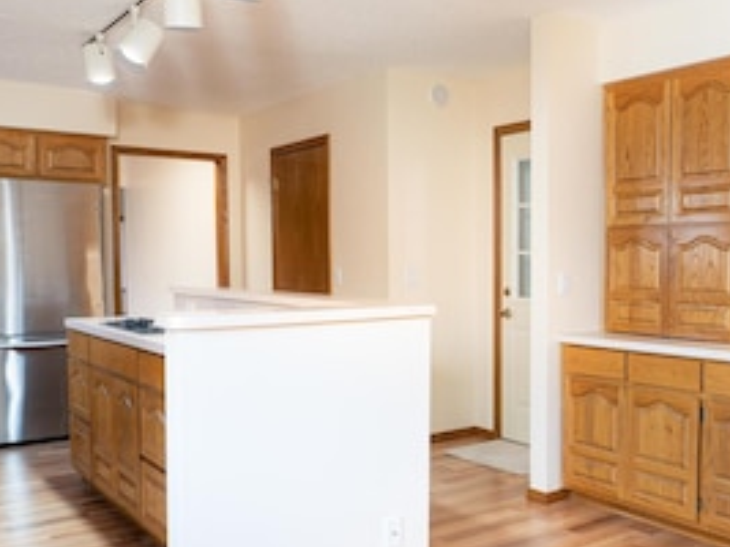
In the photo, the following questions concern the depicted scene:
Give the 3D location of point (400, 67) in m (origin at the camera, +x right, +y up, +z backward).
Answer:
(0.24, 1.26, -4.95)

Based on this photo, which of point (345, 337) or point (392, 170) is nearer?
point (345, 337)

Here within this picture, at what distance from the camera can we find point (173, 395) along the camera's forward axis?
245 centimetres

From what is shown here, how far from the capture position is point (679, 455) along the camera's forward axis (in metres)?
3.27

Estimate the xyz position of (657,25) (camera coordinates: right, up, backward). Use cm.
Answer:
(139, 117, -368)

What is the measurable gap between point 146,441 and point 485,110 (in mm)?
3156

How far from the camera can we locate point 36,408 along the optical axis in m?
5.48

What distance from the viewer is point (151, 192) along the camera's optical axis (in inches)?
318

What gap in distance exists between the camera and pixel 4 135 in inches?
222

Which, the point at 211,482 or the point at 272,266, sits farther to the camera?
the point at 272,266

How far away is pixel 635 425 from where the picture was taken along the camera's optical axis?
347 centimetres

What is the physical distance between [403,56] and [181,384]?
2854 mm

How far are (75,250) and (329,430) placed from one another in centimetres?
351

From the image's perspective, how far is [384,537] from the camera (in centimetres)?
287

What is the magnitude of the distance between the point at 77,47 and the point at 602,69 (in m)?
2.93

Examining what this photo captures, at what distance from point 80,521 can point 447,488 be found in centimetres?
179

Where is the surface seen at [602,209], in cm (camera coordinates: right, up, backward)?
(123, 33, -398)

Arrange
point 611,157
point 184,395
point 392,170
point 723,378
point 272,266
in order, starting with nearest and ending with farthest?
point 184,395
point 723,378
point 611,157
point 392,170
point 272,266

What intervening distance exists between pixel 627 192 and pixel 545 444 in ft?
4.28

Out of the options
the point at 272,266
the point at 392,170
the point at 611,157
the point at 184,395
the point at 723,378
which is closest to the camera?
the point at 184,395

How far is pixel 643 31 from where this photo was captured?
3.75m

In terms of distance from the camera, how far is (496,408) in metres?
5.27

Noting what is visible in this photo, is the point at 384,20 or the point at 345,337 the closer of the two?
the point at 345,337
